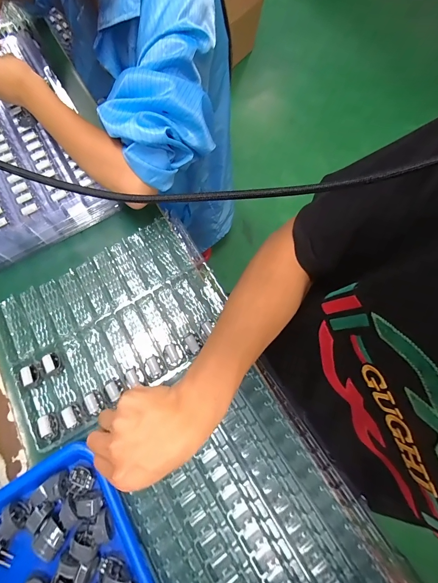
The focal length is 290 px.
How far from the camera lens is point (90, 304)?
40.0 centimetres

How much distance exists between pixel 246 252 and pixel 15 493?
3.476 ft

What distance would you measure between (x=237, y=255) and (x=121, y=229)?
2.789 feet

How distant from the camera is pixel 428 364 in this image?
235mm

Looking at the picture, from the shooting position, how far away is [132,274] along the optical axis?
1.361ft

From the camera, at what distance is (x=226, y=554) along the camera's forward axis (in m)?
0.363

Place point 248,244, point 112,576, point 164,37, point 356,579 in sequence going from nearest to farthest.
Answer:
point 164,37
point 112,576
point 356,579
point 248,244

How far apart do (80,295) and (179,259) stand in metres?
0.151

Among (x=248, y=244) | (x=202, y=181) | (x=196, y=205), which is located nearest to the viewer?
(x=202, y=181)

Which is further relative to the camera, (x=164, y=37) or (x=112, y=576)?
(x=112, y=576)

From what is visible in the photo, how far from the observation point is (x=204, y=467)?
0.374 m

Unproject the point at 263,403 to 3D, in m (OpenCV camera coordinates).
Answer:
(0.050, 0.131, 0.400)

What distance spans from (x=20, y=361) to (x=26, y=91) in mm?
358

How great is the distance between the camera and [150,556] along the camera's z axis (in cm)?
34.6

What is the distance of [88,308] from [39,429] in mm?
149

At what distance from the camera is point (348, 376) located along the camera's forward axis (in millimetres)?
322

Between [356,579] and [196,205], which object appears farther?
[196,205]

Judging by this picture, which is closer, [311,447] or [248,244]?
[311,447]

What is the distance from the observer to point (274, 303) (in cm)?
31.8

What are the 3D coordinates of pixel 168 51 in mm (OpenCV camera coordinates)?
(-58, -281, 294)

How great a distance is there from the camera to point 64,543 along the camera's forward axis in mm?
330

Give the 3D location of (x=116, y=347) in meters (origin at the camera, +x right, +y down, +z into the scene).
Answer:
(-0.141, 0.070, 0.395)

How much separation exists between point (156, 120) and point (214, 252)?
913 mm
